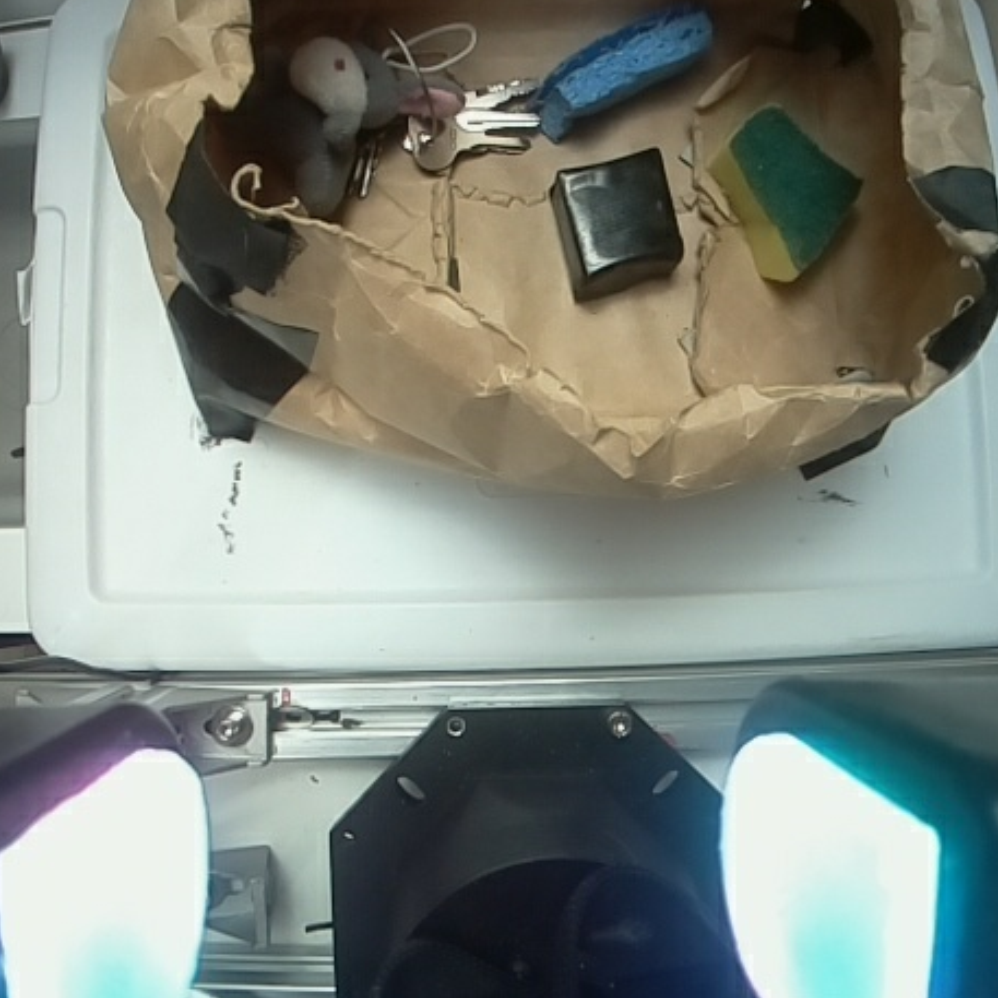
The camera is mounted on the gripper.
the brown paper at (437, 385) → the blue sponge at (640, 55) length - 18.0 centimeters
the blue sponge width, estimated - 2.3 centimeters
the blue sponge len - 7.2 centimeters
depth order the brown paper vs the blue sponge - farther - the blue sponge
